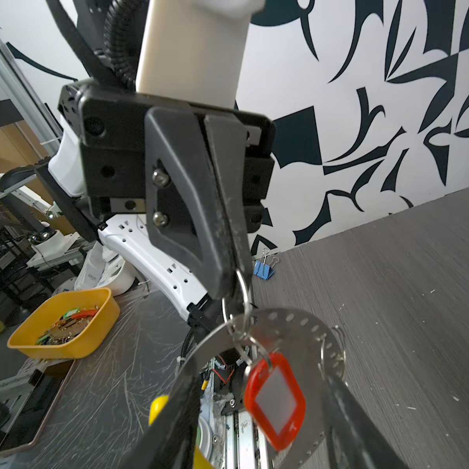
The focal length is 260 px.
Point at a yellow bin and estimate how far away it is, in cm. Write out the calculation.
Position in the image: (97, 297)
Endpoints: (14, 331), (116, 320)
Span in pixels = sqrt((116 - 14)^2 + (331 - 320)^2) = 103 px
Actual span ≈ 25.7 cm
Distance from the camera = focal length * actual span / span in pixels = 260 * 25.7 / 103 = 64.9 cm
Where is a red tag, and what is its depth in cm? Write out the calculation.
Position in the image: (275, 399)
Endpoints: (253, 418), (299, 386)
Span in pixels = sqrt((299 - 253)^2 + (418 - 386)^2) = 56 px
Actual span ≈ 2.1 cm
Distance from the camera = focal length * actual span / span in pixels = 260 * 2.1 / 56 = 9.8 cm
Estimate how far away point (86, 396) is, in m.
0.52
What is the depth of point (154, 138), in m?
0.11
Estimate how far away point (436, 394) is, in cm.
35.8
